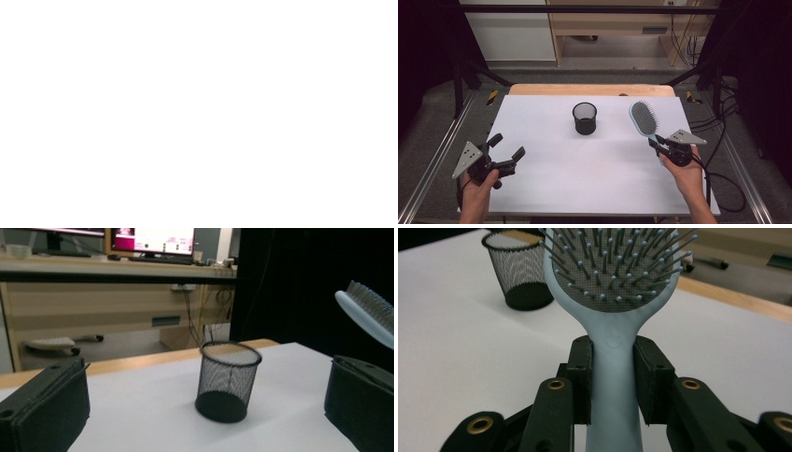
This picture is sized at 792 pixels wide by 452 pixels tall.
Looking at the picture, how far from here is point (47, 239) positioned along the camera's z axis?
158.3cm

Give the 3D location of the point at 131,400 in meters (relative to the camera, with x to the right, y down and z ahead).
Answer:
(-0.104, 0.096, 0.390)

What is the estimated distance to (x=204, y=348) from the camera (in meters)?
0.38

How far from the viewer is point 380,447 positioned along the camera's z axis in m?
0.07

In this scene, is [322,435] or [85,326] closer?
[322,435]

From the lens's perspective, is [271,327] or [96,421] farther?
[271,327]

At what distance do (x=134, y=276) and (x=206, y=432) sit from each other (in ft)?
3.16

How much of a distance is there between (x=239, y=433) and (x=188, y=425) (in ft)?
0.23

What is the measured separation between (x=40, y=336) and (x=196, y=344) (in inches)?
40.16

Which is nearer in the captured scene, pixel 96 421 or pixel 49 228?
pixel 96 421

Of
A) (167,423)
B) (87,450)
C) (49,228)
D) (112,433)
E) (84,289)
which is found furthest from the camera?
(49,228)

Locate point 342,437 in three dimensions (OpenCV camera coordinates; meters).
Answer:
(0.210, 0.141, 0.370)

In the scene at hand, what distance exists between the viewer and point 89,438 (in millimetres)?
300

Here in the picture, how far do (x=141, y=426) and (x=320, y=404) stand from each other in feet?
1.02

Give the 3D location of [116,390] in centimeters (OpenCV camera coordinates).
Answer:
(-13.5, 8.5, 40.8)

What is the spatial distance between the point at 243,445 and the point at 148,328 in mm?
1405

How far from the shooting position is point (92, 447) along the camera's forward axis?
11.28 inches

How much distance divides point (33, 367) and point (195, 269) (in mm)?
1259

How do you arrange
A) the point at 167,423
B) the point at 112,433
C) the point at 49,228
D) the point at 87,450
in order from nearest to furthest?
the point at 87,450 → the point at 112,433 → the point at 167,423 → the point at 49,228

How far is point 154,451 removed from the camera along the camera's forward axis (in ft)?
0.97

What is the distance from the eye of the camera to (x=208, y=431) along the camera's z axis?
344mm

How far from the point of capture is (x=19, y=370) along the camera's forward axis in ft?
4.17

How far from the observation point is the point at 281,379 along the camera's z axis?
52.5cm
